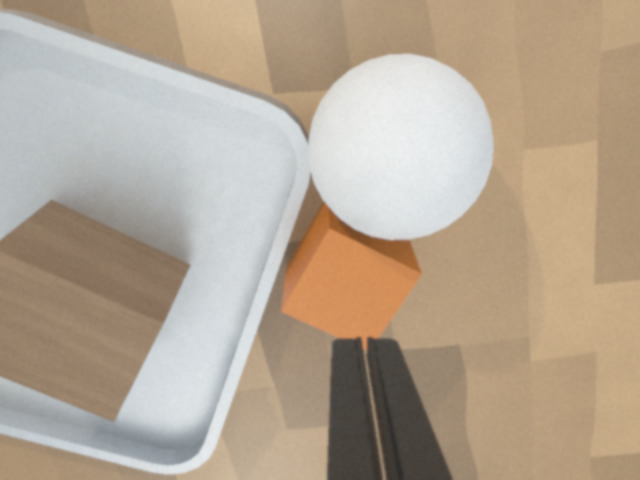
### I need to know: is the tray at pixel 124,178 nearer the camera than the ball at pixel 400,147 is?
no

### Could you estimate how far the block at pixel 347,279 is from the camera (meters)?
0.225 meters

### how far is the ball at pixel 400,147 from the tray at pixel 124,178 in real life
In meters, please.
0.130 meters

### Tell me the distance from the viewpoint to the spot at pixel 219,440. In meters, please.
0.310 meters

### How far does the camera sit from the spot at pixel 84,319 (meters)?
0.217 meters

